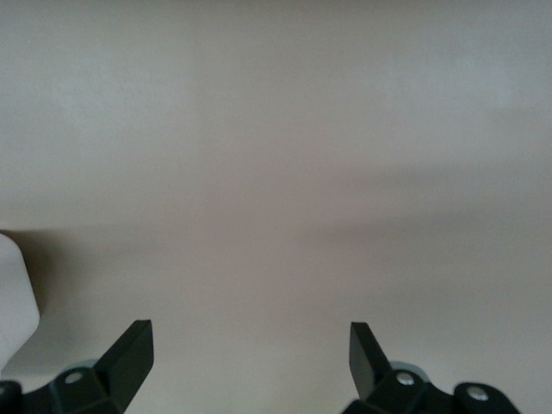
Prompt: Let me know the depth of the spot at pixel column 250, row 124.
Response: approximately 20.4 in

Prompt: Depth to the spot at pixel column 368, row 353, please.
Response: approximately 4.8 in

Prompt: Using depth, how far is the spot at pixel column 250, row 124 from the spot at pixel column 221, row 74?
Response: approximately 3.3 in

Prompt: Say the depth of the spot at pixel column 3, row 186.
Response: approximately 20.6 in

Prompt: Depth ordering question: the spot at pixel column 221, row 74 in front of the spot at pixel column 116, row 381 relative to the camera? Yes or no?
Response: no

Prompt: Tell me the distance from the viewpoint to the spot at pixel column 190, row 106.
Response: approximately 19.9 in

